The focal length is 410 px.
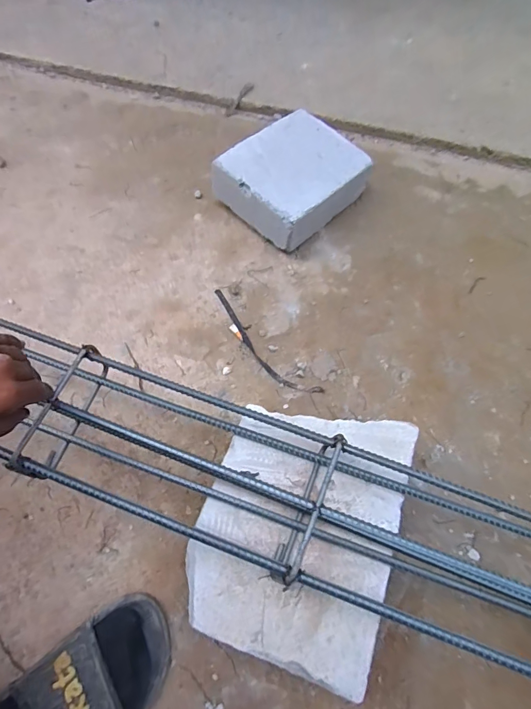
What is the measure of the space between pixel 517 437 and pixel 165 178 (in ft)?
2.255

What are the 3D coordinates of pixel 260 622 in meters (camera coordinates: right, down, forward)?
(-0.005, 0.250, 0.387)

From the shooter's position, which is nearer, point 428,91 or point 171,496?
point 171,496

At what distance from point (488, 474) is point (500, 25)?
0.994 meters

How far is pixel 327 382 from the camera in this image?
1.940 feet

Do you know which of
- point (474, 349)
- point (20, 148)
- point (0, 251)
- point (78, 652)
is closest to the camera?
point (78, 652)

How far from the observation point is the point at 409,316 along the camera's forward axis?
2.047 ft

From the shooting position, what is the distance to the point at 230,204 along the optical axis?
66.6 centimetres

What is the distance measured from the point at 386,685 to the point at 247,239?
61.2 centimetres

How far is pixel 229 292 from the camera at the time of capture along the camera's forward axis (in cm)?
63.9

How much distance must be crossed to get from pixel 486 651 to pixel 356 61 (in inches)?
38.50

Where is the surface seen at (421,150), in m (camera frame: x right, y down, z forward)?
(0.291, -0.379, 0.770)

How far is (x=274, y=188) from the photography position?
0.616 m

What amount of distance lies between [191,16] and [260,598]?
1.129 metres

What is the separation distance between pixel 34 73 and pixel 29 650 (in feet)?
3.406

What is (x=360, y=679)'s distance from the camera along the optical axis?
36.7 centimetres

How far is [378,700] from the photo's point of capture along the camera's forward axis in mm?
432

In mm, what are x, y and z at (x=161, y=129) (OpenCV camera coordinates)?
(-198, -428, 789)

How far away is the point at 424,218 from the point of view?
0.701 m

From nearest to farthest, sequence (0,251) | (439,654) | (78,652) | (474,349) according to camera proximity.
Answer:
(78,652), (439,654), (474,349), (0,251)

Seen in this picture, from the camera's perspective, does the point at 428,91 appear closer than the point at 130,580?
No

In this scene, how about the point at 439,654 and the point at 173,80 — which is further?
the point at 173,80

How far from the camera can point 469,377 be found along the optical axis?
0.580 m
